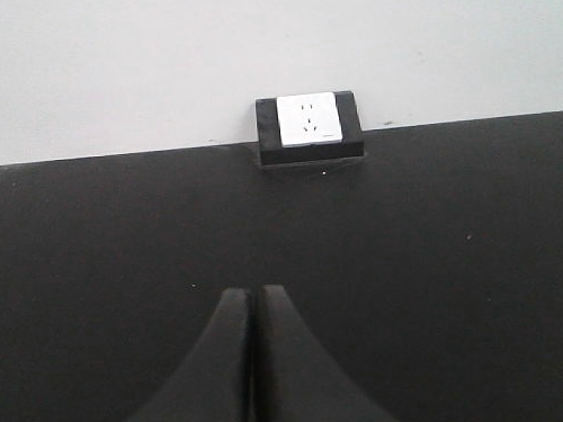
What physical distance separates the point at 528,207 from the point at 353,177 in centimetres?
20.4

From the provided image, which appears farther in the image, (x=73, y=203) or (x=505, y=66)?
(x=505, y=66)

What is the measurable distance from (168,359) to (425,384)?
0.205 m

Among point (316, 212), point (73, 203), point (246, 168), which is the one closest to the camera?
point (316, 212)

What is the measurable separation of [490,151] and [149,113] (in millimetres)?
478

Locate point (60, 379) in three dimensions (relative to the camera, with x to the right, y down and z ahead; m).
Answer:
(-0.180, 0.137, 0.452)

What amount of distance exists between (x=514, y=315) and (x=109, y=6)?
1.984 feet

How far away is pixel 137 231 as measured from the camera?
640 millimetres

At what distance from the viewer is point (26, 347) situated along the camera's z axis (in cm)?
48.7

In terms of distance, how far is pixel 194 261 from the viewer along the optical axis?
58.3 centimetres

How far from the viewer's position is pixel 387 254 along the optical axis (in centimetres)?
57.4

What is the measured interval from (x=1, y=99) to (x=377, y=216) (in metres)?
0.551

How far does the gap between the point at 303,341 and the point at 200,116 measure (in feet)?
2.454

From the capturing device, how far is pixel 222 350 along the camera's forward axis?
0.090 metres

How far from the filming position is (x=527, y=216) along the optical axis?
0.620 m

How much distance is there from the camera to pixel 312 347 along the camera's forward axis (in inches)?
3.65

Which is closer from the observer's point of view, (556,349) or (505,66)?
(556,349)

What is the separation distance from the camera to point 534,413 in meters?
0.406

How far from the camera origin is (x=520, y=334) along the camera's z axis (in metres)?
0.471

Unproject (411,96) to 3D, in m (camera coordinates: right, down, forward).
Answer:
(0.192, -0.170, 0.828)

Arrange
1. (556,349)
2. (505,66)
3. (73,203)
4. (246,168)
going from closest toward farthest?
(556,349) → (73,203) → (246,168) → (505,66)

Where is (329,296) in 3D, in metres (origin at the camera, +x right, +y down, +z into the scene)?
(0.044, 0.079, 0.523)

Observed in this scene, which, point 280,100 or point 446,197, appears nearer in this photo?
point 446,197
